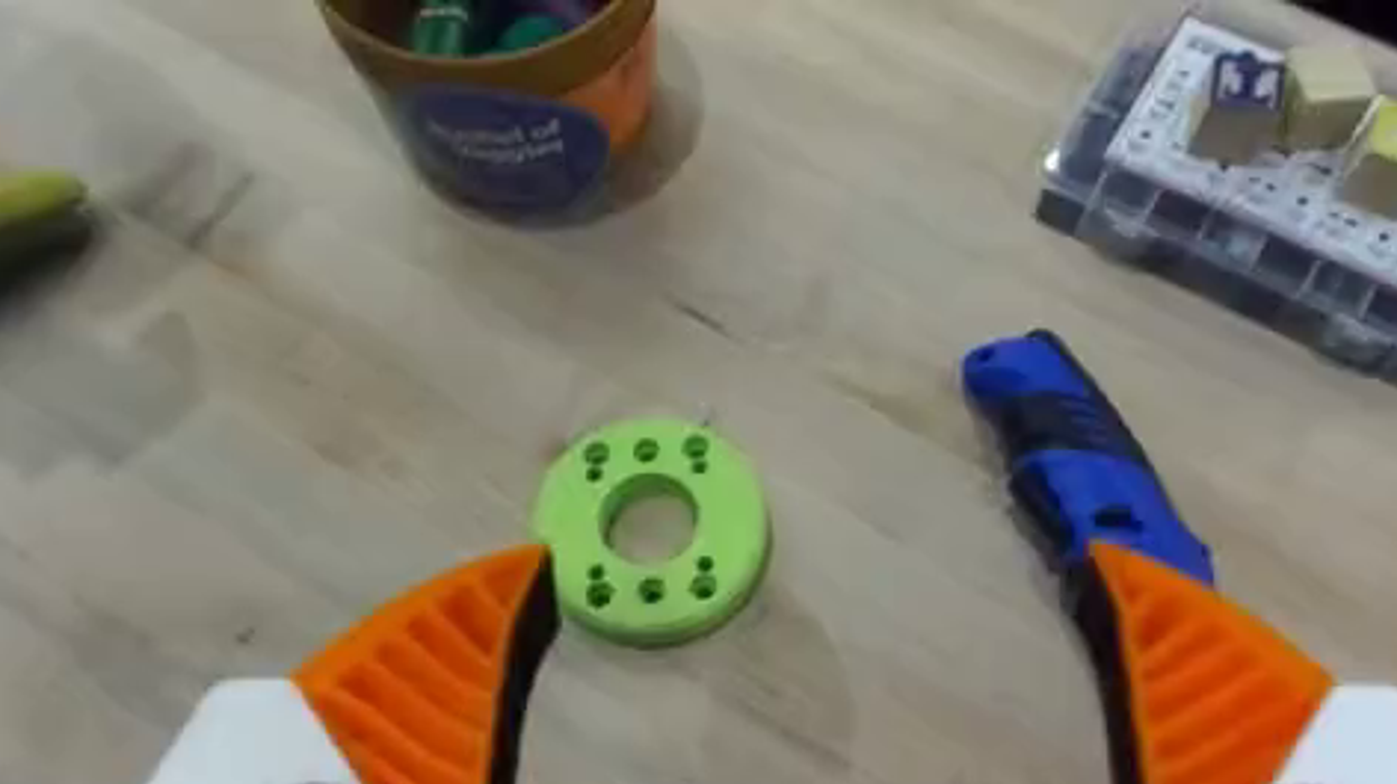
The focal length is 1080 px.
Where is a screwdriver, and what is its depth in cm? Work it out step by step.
Pixel: (1078, 483)
Endpoints: (1025, 511), (1134, 439)
Size in the image = sqrt((1134 - 1025)^2 + (511 - 439)^2) = 131 px
Actual size: about 4.8 cm
Distance = focal length * actual size / size in the image = 1080 * 4.8 / 131 = 39.6 cm
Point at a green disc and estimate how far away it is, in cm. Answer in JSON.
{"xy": [652, 534], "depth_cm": 42.8}
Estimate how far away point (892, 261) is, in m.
0.48
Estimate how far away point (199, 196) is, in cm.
48.9
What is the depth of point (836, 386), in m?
0.46
